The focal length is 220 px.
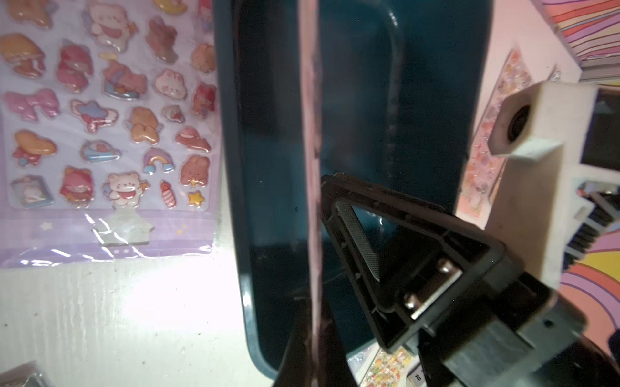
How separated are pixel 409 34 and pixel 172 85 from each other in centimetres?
18.2

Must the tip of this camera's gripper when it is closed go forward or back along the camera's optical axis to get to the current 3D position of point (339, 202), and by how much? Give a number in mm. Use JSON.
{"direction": "forward", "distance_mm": 26}

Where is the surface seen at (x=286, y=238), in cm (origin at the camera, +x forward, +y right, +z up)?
(17.9, -2.0, -3.7)

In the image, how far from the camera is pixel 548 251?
9.9cm

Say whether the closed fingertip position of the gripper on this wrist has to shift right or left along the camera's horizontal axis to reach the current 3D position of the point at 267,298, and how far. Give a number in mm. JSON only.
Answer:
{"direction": "left", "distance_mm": 35}

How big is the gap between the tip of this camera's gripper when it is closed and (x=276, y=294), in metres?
0.097

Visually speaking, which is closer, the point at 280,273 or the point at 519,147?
the point at 519,147

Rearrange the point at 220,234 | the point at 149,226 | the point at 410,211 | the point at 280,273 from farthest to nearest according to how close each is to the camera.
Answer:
the point at 280,273 > the point at 220,234 > the point at 149,226 > the point at 410,211

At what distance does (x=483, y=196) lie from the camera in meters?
0.328

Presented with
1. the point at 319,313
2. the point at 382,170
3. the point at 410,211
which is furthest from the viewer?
the point at 382,170

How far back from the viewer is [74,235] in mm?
116

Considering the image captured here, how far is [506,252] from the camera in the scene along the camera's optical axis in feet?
0.287

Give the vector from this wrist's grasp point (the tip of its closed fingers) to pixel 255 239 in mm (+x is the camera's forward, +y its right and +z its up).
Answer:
(69, -42, 16)

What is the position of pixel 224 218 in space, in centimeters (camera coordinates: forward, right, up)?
(15.1, -6.0, -1.9)

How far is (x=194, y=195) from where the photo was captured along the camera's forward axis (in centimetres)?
13.8

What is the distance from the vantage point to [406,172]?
0.676 ft

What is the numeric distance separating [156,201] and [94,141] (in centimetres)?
4.0

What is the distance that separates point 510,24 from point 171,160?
0.380 m

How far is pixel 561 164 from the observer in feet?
0.331

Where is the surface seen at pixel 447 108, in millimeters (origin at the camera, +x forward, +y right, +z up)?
(170, 107, 60)

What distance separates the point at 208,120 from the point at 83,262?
102mm

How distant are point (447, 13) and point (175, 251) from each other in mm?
244

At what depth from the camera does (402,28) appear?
7.08 inches

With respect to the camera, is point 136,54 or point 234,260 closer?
point 136,54

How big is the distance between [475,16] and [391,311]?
18.4 centimetres

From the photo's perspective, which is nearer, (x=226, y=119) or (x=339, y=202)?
(x=226, y=119)

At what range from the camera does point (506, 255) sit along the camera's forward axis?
0.284 feet
